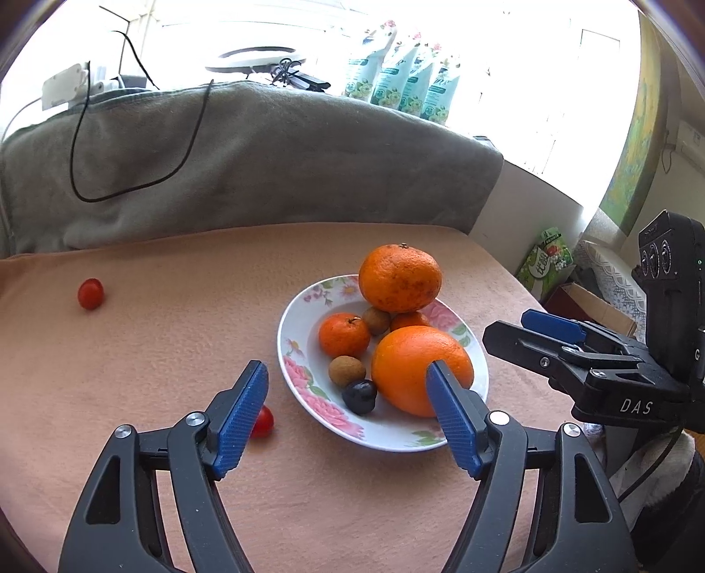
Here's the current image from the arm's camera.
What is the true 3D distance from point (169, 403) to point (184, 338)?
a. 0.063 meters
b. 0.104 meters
a

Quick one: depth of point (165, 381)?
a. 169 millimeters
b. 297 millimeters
a

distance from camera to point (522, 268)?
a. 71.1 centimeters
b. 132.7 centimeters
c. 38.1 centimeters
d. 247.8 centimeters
a

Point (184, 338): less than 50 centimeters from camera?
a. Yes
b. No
a

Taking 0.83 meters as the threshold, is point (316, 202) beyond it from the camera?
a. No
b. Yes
a

